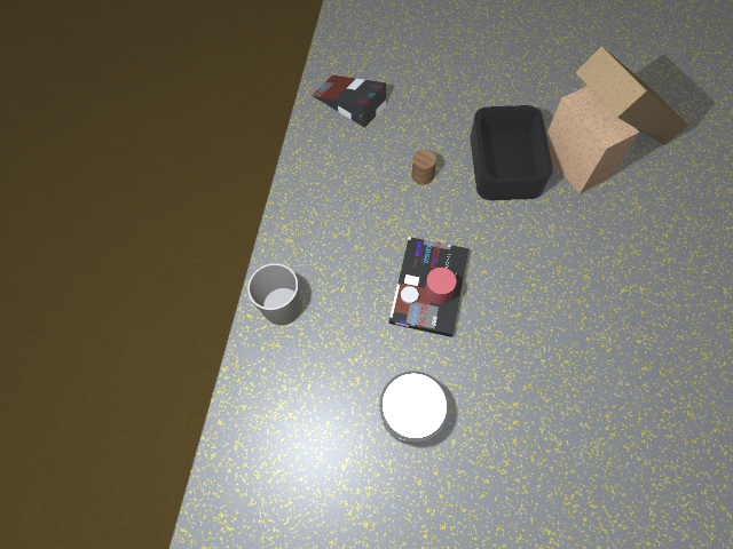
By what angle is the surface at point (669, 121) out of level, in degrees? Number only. 90
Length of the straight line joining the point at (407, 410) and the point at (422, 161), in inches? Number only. 14.0
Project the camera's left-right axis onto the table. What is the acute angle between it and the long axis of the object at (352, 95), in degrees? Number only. 38
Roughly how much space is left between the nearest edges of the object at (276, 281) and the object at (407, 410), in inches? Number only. 6.0
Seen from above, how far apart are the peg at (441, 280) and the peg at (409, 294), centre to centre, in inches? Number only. 1.6
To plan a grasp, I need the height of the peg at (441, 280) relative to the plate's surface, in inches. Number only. 1.4
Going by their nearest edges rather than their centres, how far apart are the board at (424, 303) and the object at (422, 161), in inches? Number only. 3.8
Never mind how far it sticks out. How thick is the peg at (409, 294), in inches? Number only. 0.9
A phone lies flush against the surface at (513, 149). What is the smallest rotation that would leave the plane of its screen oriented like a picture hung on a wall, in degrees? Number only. 90
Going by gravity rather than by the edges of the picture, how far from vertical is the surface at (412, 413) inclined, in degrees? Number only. 90
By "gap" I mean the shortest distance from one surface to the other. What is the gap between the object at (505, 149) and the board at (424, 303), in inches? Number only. 3.7
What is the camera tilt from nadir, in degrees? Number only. 24
